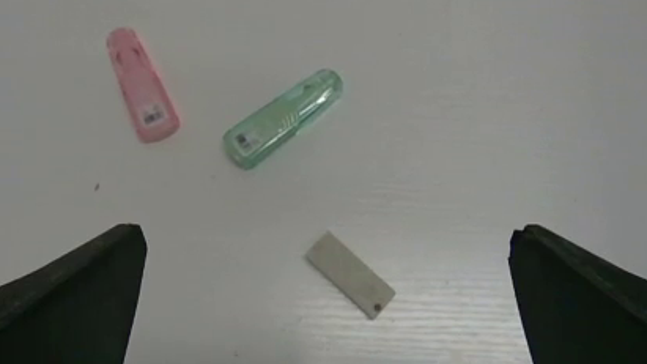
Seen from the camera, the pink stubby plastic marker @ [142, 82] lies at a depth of 40.0 cm.
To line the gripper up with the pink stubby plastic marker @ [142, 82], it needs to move 12.1 cm to the left.
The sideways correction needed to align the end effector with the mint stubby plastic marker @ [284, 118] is 2.9 cm to the left.
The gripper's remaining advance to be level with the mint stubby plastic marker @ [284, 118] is 18.7 cm.
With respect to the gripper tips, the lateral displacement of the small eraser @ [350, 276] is 1.1 cm to the right.
